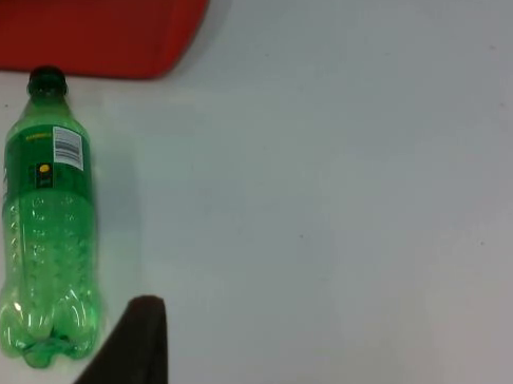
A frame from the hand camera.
open gripper how much for the bottle at pixel (49, 304) in centimeters? -> Around 5.9 centimeters.
The black cap at pixel (45, 79) — how wide is it in reality in centimeters? -> Around 2.8 centimeters.
which of the bottle at pixel (49, 304) and the black cap at pixel (45, 79) does the camera see from farther away -> The black cap.
